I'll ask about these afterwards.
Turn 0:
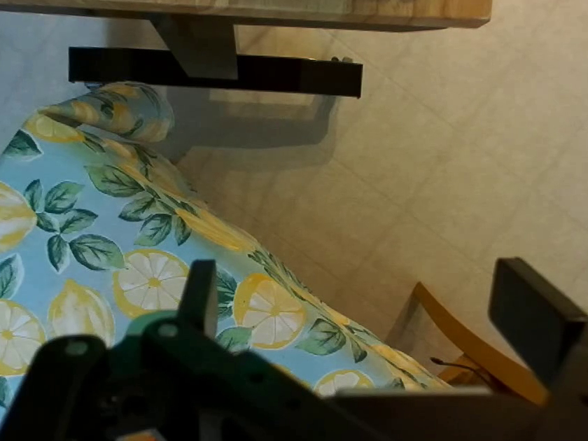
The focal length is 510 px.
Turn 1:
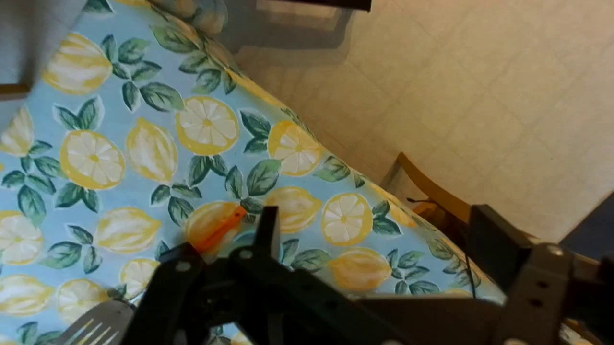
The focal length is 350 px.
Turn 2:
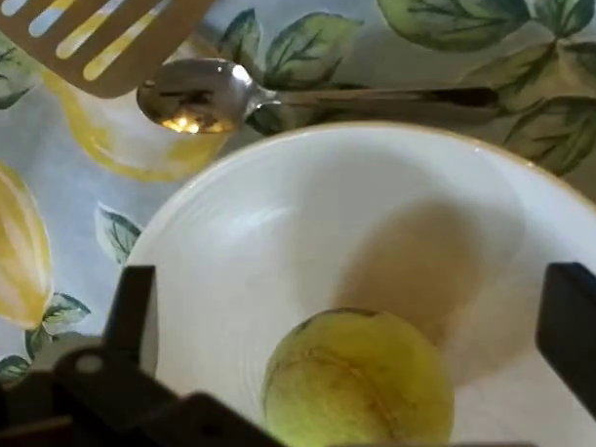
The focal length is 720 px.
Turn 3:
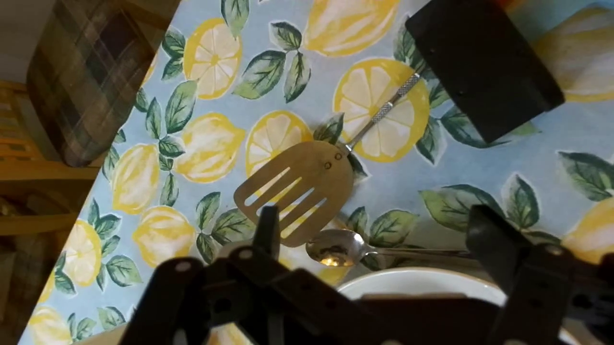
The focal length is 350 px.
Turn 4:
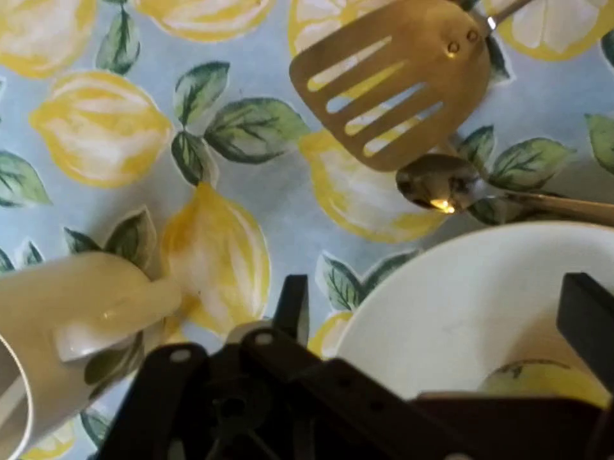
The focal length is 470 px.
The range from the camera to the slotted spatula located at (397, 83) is 0.21 m.
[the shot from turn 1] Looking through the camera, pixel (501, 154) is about 1.26 m away.
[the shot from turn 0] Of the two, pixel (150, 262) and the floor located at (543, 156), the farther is the floor located at (543, 156).
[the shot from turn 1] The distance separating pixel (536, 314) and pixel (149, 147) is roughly 0.45 m.
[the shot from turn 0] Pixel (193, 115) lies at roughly 1.17 m from the camera.
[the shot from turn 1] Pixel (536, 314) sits 0.08 m from the camera.
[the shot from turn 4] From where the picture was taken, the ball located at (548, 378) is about 0.19 m away.
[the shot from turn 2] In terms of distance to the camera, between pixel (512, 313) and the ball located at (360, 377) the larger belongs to pixel (512, 313).
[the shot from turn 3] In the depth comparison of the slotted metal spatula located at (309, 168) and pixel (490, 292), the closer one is pixel (490, 292).
